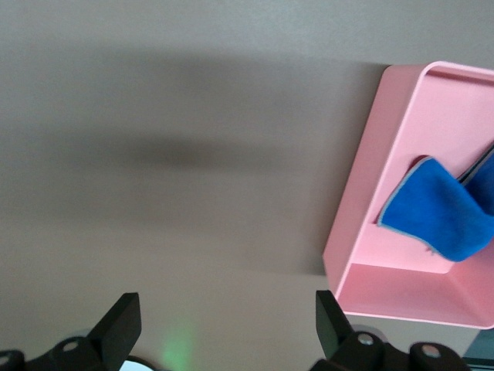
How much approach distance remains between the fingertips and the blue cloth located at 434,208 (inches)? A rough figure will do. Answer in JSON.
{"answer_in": 10}

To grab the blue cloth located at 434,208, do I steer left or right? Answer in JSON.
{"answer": "right"}

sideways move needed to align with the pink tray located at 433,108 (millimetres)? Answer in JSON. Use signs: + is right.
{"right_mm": 249}

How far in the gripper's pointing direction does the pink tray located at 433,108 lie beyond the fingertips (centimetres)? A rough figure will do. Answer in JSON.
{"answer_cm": 23}

